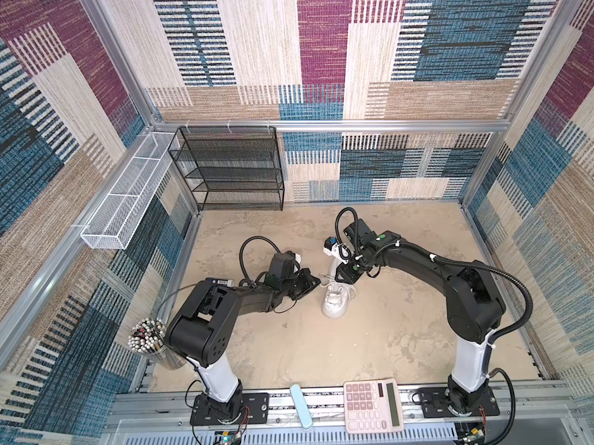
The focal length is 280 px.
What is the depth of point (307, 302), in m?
0.943
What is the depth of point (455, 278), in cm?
51.2
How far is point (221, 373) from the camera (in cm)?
57.9
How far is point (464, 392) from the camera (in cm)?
64.8
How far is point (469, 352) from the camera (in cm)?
57.7
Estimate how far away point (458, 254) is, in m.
1.054
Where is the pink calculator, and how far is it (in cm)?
(379, 400), 73.9 cm
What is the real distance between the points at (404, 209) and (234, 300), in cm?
89.5
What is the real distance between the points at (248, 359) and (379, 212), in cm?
75.2
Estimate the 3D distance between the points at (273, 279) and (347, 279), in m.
0.209
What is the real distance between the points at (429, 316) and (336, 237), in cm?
40.0
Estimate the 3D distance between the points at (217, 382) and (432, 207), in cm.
103.6
